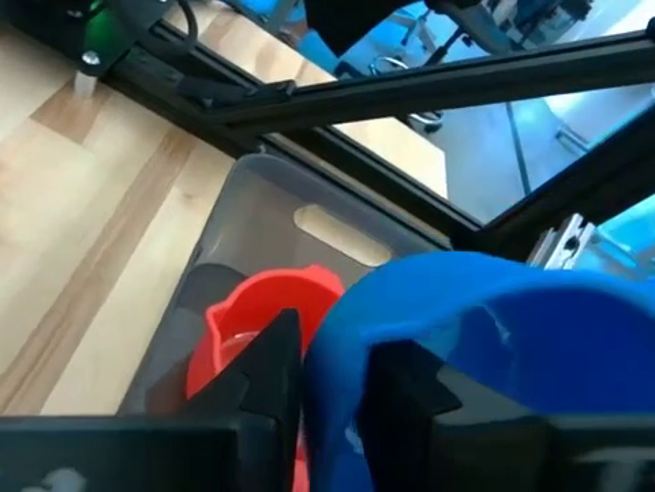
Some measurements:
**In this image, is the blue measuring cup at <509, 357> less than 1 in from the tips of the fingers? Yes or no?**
no

